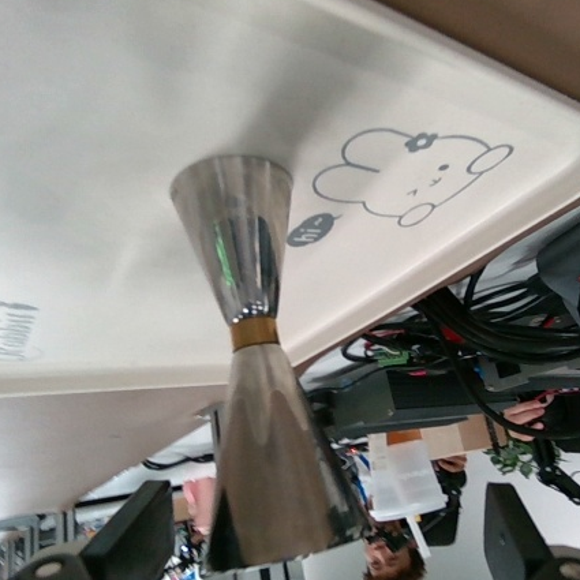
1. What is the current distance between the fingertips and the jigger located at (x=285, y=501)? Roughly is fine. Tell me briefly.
Straight-line range from the fingertips to the jigger: 4 cm.
